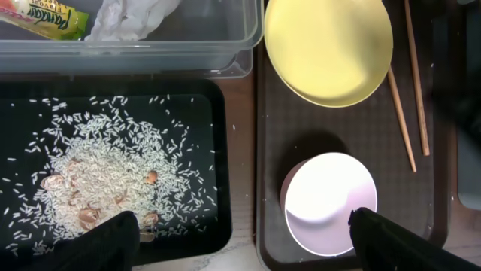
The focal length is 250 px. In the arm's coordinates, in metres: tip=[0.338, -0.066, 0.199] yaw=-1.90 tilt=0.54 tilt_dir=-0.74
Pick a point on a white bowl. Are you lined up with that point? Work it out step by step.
White bowl: at (328, 185)
Where the gripper would land: (201, 169)
Offset right in the picture: about 0.166 m
Offset up in the picture: about -0.022 m
Picture right, in the arm's axes = (cos(yaw), sin(yaw)) = (cos(-1.90), sin(-1.90)) = (-0.323, -0.946)
Picture up, in the arm's axes = (-sin(yaw), cos(yaw)) = (0.946, -0.323)
Move = offset right * picture right + offset up * picture up = 0.166 * (-0.323, -0.946) + (-0.022) * (0.946, -0.323) = (-0.074, -0.150) m
Goal = tip + move = (0.338, -0.066) + (-0.074, -0.150) = (0.264, -0.216) m
Length of the move = sqrt((-0.074)^2 + (-0.150)^2) = 0.167 m
Lined up (within 0.02 m)? 0.167 >= 0.02, so no
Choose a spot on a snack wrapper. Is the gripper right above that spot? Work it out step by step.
Snack wrapper: at (46, 17)
Where the gripper would land: (201, 169)
Offset right in the picture: about -0.159 m
Offset up in the picture: about 0.156 m
Picture right, in the arm's axes = (cos(yaw), sin(yaw)) = (cos(-1.90), sin(-1.90)) = (-0.323, -0.946)
Picture up, in the arm's axes = (-sin(yaw), cos(yaw)) = (0.946, -0.323)
Move = offset right * picture right + offset up * picture up = -0.159 * (-0.323, -0.946) + 0.156 * (0.946, -0.323) = (0.199, 0.100) m
Goal = tip + move = (0.338, -0.066) + (0.199, 0.100) = (0.537, 0.034) m
Length of the move = sqrt(0.199^2 + 0.100^2) = 0.223 m
Lined up (within 0.02 m)? 0.223 >= 0.02, so no
